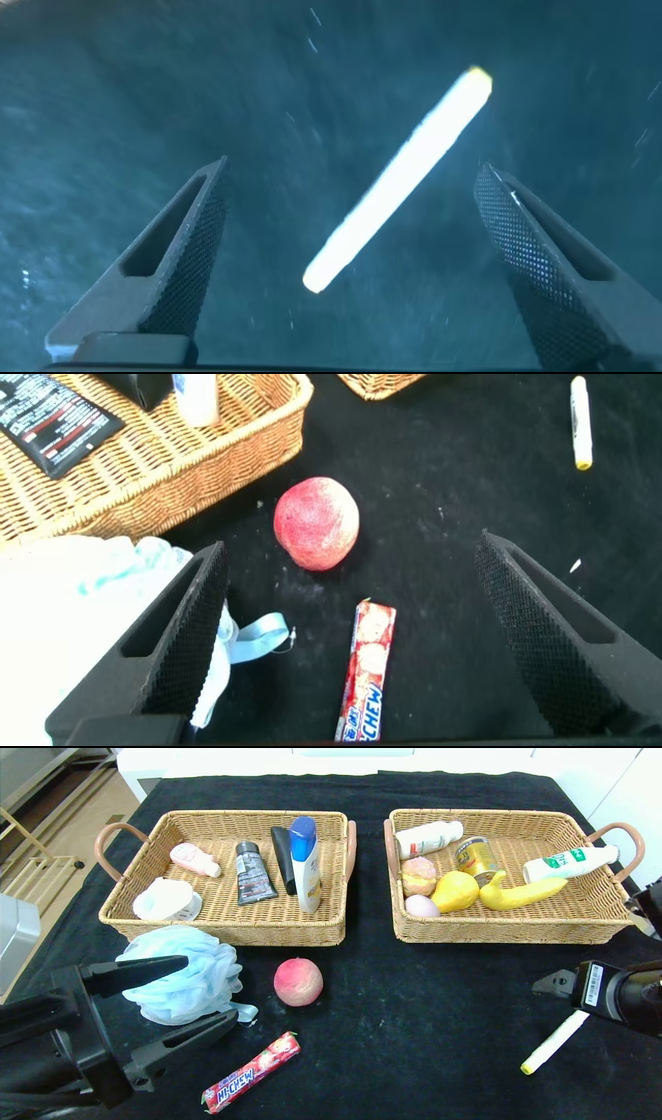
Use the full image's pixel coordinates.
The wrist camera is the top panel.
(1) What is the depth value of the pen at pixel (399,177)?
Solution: 18.1 cm.
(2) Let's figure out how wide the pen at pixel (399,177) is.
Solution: 1.9 cm.
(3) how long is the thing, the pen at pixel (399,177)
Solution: 15.5 cm.
